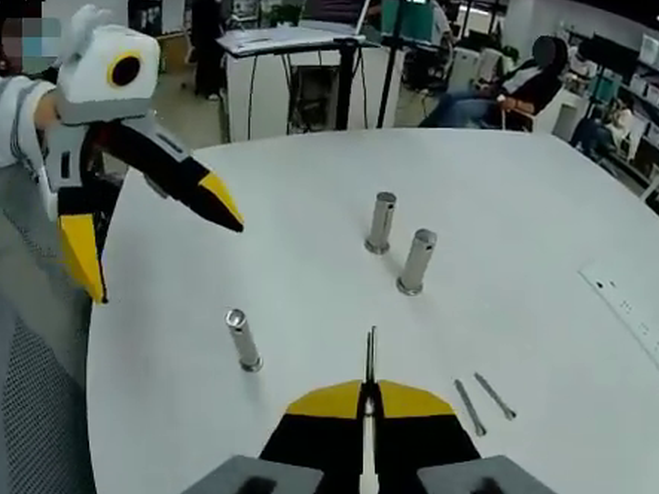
Query: Pixel (512, 216) vs pixel (104, 348): is the first one nearer the camera?
Result: No.
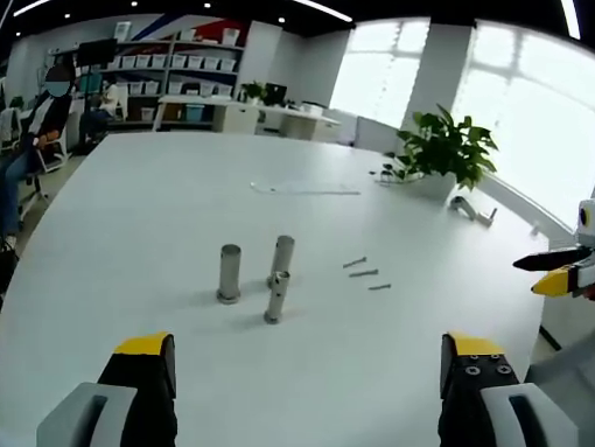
Query: Pixel (461, 194) vs pixel (422, 309): is the first one nearer the camera?
Result: No.
